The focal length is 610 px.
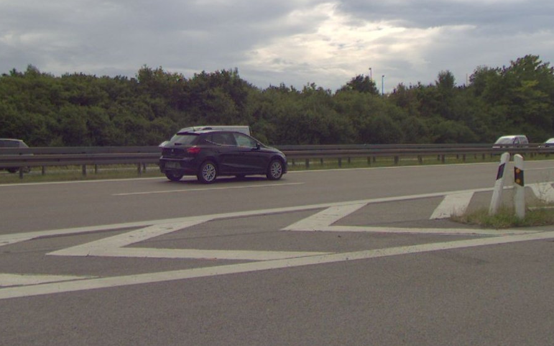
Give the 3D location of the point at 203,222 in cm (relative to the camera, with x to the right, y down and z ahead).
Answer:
(-111, 71, 913)

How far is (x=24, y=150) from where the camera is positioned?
1940cm

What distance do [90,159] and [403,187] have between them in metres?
7.65

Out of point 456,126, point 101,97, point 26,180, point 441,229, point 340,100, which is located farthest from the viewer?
point 456,126

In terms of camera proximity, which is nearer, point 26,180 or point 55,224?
point 55,224

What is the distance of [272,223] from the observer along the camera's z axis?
30.1ft

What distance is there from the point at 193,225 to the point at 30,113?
2959 cm

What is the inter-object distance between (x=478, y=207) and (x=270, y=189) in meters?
4.66

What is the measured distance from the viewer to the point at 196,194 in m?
12.4

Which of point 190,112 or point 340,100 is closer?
point 190,112

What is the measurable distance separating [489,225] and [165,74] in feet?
139

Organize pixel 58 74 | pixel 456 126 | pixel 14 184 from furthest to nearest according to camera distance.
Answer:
pixel 456 126, pixel 58 74, pixel 14 184

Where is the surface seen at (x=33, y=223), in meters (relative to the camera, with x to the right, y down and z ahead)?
(-3.46, 0.70, 8.42)

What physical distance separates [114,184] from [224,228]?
6494mm

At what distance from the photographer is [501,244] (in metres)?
8.18

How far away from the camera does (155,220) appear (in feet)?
29.8

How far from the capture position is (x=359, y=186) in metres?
14.9

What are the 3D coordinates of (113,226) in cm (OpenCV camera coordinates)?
(-233, 74, 858)

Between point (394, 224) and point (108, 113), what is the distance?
112ft

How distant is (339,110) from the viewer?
60.9 m

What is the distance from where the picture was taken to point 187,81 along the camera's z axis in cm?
4921

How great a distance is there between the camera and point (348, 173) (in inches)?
774
